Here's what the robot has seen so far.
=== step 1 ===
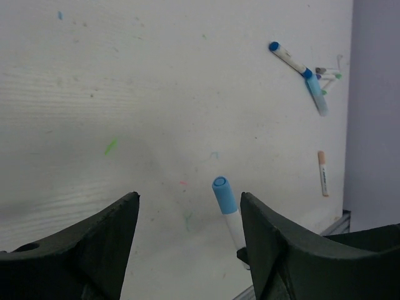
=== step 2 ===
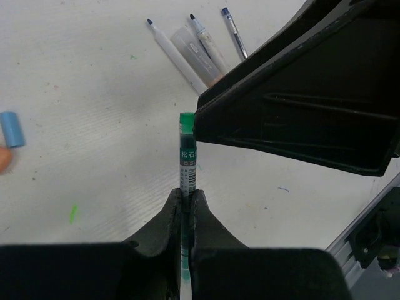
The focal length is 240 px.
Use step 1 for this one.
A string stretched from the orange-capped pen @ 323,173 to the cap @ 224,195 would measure 491 mm.
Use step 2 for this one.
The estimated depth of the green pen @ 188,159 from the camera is 127 mm.
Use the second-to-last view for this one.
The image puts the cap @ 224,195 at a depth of 176 mm.
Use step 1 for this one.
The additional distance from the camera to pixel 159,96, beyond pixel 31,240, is 71 mm.
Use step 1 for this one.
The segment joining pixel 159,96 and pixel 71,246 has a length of 206 mm.
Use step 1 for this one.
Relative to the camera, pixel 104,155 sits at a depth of 220 mm.
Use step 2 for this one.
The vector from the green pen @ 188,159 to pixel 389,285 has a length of 593 mm.
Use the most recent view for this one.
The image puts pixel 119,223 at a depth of 252 mm.
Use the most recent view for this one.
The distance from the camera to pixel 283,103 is 104 mm.
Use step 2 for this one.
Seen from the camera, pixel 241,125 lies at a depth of 109 mm.
